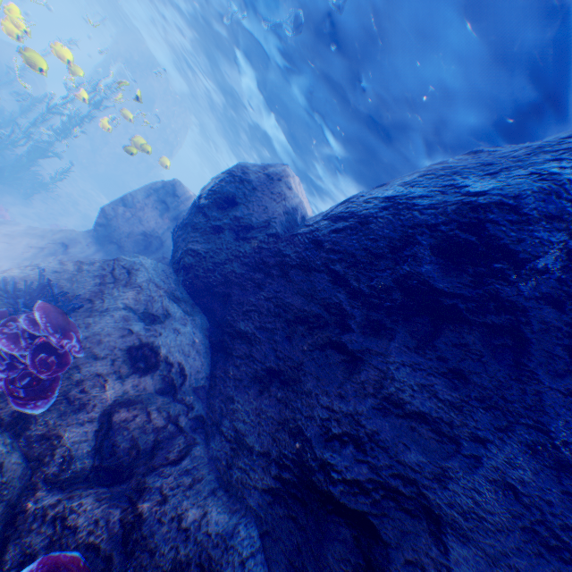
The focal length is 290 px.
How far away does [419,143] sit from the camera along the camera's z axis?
889 cm

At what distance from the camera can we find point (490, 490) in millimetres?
2902

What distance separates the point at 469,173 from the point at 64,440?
6471 mm

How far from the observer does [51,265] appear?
4895mm

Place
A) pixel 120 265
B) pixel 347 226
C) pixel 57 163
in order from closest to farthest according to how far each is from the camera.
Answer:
1. pixel 347 226
2. pixel 120 265
3. pixel 57 163

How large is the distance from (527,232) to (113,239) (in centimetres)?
1104

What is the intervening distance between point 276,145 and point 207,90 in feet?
28.7

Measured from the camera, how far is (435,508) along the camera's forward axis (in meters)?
2.89

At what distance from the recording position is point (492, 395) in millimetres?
3299

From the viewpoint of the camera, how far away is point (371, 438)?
3.37 meters

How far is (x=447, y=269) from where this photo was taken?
12.8 feet

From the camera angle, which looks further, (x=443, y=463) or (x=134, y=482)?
(x=134, y=482)

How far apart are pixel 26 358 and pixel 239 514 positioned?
3045mm

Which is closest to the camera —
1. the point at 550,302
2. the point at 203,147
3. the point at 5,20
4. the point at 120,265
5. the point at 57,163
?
the point at 550,302

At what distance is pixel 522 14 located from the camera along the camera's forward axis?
5066 millimetres

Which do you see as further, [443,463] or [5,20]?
[5,20]

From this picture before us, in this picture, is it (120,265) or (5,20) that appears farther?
(5,20)

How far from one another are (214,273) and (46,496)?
12.6 ft

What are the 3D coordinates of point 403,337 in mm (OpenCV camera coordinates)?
(1643, 718, 3998)

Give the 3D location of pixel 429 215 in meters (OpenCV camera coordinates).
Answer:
(2.03, -0.99, 4.04)

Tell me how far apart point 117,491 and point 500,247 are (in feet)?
17.9

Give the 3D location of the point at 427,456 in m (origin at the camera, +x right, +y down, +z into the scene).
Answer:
(1.56, 1.87, 3.14)

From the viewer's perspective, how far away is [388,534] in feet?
9.48
